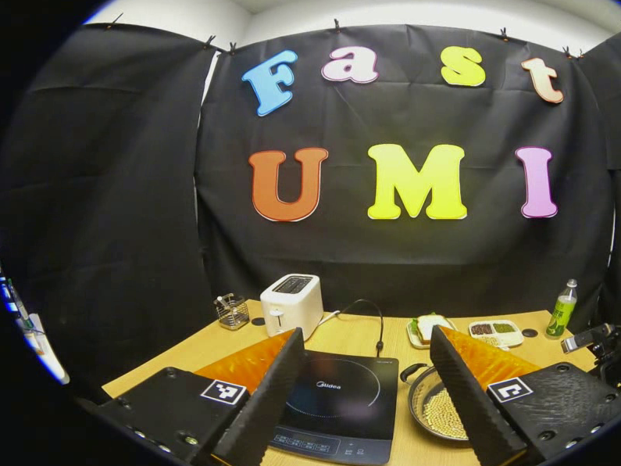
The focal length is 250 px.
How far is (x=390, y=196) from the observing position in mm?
804

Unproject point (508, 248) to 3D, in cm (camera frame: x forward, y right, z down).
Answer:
(66.3, 67.3, 7.0)

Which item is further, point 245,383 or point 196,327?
point 196,327

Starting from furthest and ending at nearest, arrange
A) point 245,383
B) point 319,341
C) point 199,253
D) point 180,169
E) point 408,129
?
point 199,253, point 180,169, point 408,129, point 319,341, point 245,383

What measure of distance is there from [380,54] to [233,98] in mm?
642

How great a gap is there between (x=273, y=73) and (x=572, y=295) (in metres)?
1.382

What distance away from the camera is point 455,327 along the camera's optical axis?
0.604m

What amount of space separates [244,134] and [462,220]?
90.3 cm

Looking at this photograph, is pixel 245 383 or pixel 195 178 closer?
pixel 245 383

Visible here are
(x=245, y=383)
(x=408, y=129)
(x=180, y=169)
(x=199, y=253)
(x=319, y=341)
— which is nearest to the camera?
(x=245, y=383)

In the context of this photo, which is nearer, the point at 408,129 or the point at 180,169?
the point at 408,129

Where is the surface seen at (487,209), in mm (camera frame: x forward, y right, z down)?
(690, 593, -87)

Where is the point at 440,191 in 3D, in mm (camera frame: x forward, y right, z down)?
(744, 433, -161)

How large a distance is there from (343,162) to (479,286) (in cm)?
70.7

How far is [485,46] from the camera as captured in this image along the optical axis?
56.8cm

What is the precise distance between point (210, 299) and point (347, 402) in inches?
31.58

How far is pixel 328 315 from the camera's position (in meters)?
0.791

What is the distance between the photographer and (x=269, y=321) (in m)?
0.625

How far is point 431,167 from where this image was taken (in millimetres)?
744

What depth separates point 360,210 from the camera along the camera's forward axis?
839 millimetres

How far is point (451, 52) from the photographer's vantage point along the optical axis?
63.7cm

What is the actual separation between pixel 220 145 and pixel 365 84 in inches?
24.72

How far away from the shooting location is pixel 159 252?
2.599ft
